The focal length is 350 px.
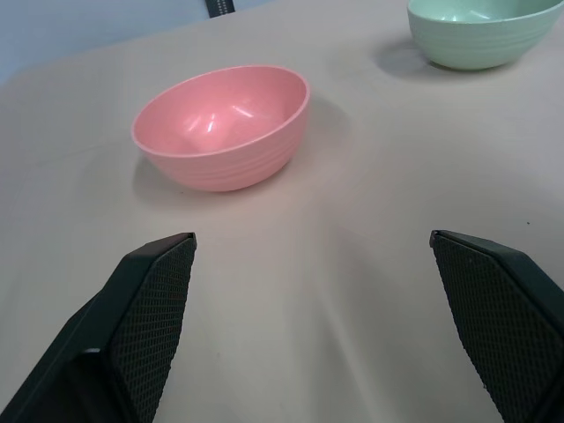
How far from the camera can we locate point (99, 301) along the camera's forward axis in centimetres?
6.3

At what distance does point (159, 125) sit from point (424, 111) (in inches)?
8.73

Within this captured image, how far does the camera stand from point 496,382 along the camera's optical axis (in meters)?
0.07

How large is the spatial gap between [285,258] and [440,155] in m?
0.14

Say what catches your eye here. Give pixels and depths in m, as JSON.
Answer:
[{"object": "pink bowl", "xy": [222, 125], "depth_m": 0.317}]

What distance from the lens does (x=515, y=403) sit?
66mm

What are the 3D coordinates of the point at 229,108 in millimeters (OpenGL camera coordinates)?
(-48, 96, -320)

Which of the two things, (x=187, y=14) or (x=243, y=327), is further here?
(x=187, y=14)

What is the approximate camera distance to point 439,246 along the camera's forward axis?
3.86 inches

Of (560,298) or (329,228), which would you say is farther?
(329,228)

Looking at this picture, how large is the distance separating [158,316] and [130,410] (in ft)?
0.06

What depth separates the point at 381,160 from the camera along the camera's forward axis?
0.26 meters

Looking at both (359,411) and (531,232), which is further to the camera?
(531,232)

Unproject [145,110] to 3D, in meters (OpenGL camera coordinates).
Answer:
(-0.108, 0.081, -0.274)

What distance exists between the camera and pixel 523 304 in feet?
0.21

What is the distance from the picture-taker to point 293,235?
22.1cm

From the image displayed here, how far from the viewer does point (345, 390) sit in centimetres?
14.9

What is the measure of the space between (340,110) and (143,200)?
0.19 meters
